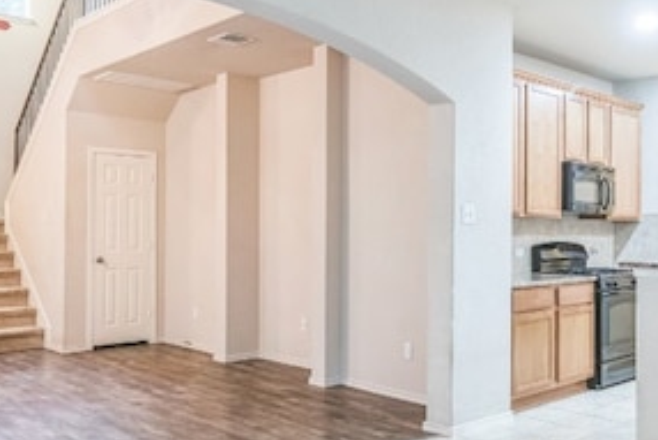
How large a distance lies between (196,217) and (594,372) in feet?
14.9

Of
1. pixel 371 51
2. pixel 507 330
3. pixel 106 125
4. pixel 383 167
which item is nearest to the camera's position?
pixel 371 51

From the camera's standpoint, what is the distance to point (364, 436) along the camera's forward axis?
14.6 feet

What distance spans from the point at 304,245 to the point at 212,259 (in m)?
1.32

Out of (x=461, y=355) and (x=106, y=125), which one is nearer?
(x=461, y=355)

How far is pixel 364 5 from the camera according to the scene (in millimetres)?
3951

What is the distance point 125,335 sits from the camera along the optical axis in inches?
325

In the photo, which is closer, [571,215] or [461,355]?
[461,355]

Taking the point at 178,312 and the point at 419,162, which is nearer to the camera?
the point at 419,162

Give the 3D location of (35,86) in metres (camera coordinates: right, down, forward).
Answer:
(-3.53, -1.63, 9.40)

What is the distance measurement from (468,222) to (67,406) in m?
3.24

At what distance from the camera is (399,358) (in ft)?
18.1

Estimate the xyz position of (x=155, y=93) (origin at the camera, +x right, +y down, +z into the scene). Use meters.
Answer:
(-1.84, -1.37, 8.14)

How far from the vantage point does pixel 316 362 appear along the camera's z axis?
6010 mm

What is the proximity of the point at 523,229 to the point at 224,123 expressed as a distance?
10.3 feet

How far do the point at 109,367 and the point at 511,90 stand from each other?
14.9ft

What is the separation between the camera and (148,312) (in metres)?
8.44

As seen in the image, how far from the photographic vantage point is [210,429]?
4.74m

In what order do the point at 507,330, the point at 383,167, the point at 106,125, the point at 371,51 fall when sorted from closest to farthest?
the point at 371,51 < the point at 507,330 < the point at 383,167 < the point at 106,125

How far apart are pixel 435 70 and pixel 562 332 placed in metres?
2.32

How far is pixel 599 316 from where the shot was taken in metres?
5.60

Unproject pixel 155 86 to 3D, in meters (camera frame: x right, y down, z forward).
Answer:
(-1.78, -1.40, 7.87)

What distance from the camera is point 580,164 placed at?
5.72 meters
